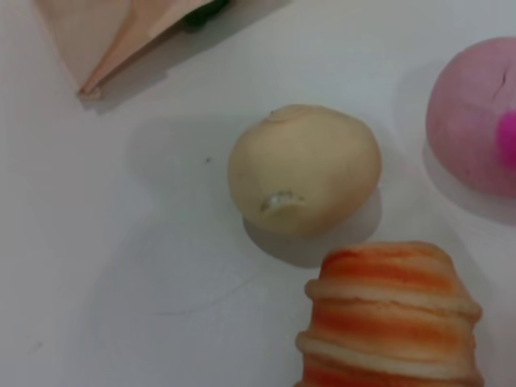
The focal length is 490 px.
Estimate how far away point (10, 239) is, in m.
0.23
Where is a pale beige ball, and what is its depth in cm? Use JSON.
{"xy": [304, 170], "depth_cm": 17.8}
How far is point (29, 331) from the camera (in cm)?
21.0
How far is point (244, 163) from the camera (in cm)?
18.8
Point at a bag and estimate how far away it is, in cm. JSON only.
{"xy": [105, 36], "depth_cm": 25.2}
